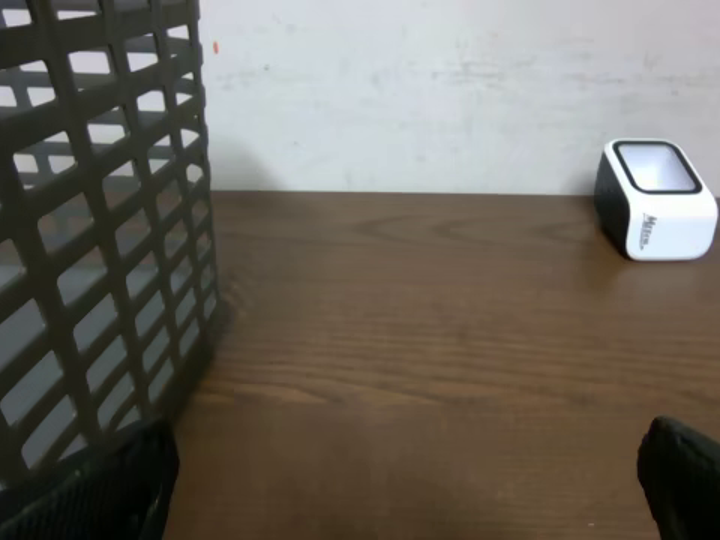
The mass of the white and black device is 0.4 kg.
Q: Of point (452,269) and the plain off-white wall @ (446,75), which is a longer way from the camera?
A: the plain off-white wall @ (446,75)
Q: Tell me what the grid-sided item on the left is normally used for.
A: It looks like a plastic basket, which is normally used for holding or storing things.
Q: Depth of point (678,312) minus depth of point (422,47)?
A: -14.1 centimeters
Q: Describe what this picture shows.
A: A dark grey lattice-sided basket stands on the left of a brown wood-grain surface, with a small white and black device at the right near a scuffed white wall and two dark gripper fingers at the bottom edges.
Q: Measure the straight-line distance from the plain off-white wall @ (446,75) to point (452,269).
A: 23.3 centimeters
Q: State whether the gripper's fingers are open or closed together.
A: The gripper's fingers are open, with a wide gap between them.
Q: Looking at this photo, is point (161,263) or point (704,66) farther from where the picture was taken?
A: point (704,66)
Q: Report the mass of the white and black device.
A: The white and black device has a mass of 0.4 kg.
